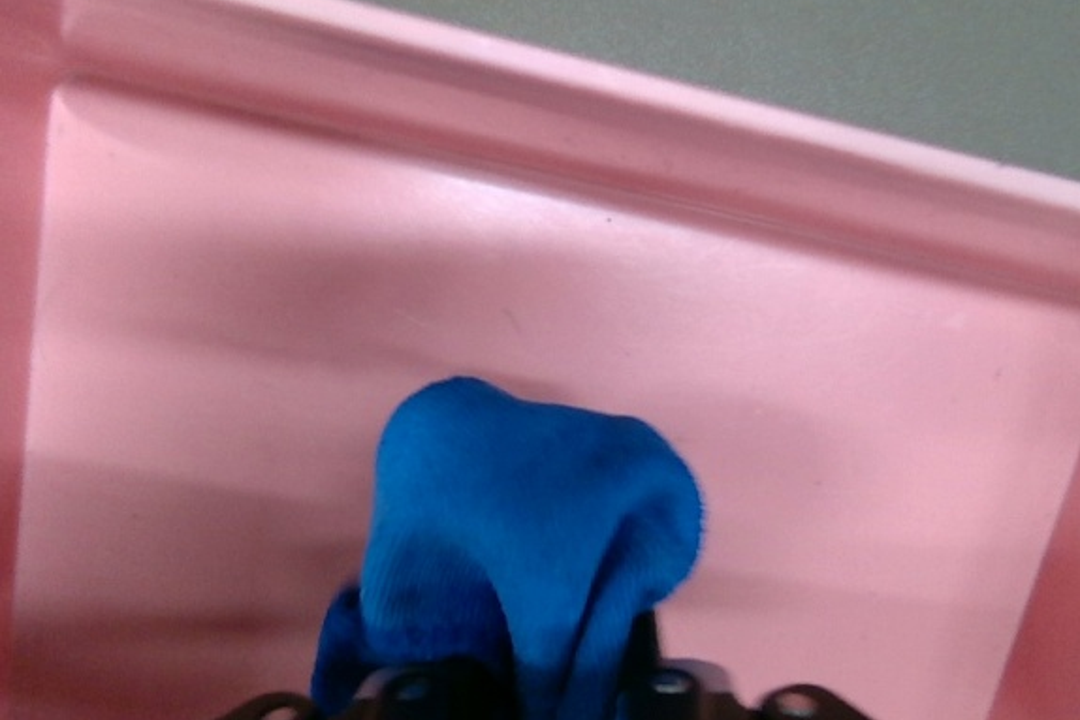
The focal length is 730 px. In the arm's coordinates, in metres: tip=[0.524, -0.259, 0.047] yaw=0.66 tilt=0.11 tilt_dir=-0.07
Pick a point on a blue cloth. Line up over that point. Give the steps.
Blue cloth: at (533, 525)
Where the gripper would land: (558, 628)
Gap right in the picture ≈ -0.004 m
Gap up in the picture ≈ 0.032 m
Picture right, in the arm's axes = (cos(yaw), sin(yaw)) = (cos(0.66), sin(0.66)) = (0.790, 0.613)
Picture up, in the arm's axes = (-sin(yaw), cos(yaw)) = (-0.613, 0.790)
Move = gap right * picture right + gap up * picture up = -0.004 * (0.790, 0.613) + 0.032 * (-0.613, 0.790) = (-0.023, 0.023) m
Goal = tip + move = (0.524, -0.259) + (-0.023, 0.023) = (0.501, -0.236) m
Distance to move = sqrt((-0.023)^2 + 0.023^2) = 0.033 m
Already lined up (within 0.02 m)? 0.033 >= 0.02, so no
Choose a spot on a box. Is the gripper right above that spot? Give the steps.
Box: at (294, 205)
Where the gripper would land: (558, 628)
Gap right in the picture ≈ -0.062 m
Gap up in the picture ≈ 0.095 m
Picture right, in the arm's axes = (cos(yaw), sin(yaw)) = (cos(0.66), sin(0.66)) = (0.790, 0.613)
Picture up, in the arm's axes = (-sin(yaw), cos(yaw)) = (-0.613, 0.790)
Move = gap right * picture right + gap up * picture up = -0.062 * (0.790, 0.613) + 0.095 * (-0.613, 0.790) = (-0.107, 0.037) m
Goal = tip + move = (0.524, -0.259) + (-0.107, 0.037) = (0.417, -0.222) m
Distance to move = sqrt((-0.107)^2 + 0.037^2) = 0.113 m
Lined up (within 0.02 m)? 0.113 >= 0.02, so no
